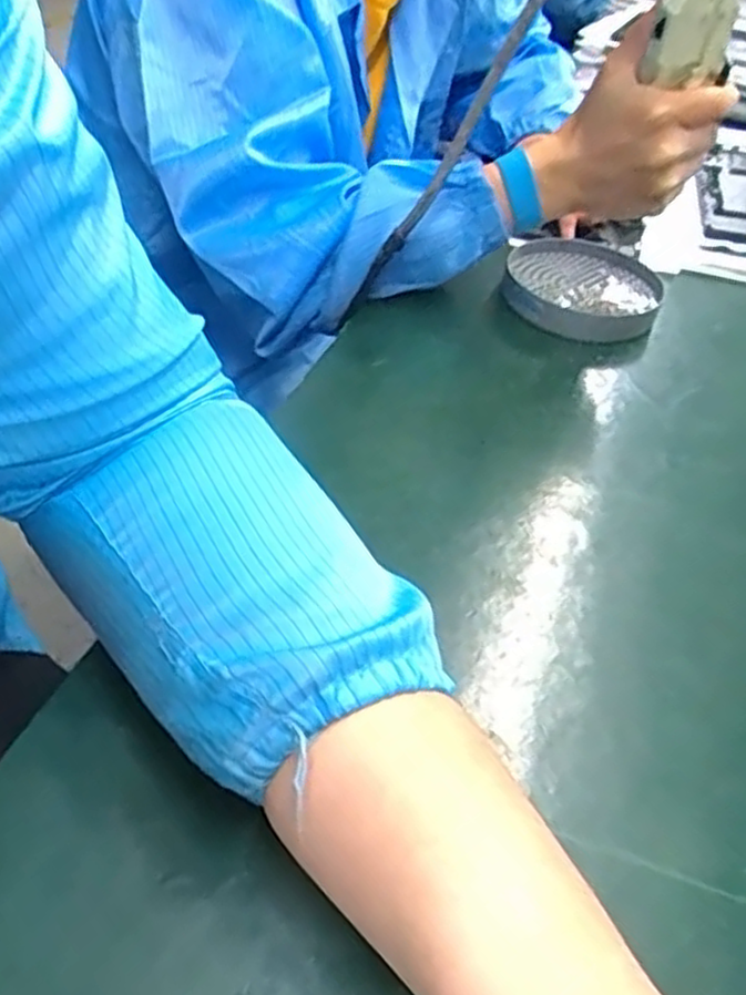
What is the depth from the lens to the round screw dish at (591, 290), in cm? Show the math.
Opposite edges: (505, 267), (657, 314)
True span across the view ≈ 12.1 cm
Span in the image = √((657 - 505)² + (314 - 267)²) = 159 px
Focal length ≈ 810 px
Depth = focal length · true span / span in the image = 810 · 12.1 / 159 = 61.6 cm
